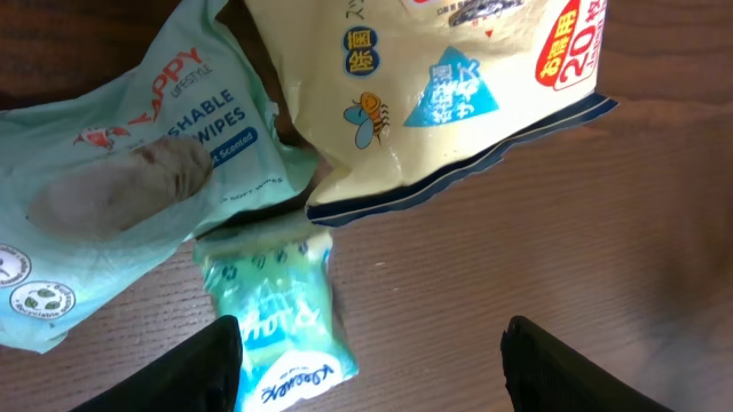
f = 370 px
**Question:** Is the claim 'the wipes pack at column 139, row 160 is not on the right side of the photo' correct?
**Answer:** yes

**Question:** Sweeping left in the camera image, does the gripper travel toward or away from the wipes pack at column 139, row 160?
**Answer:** toward

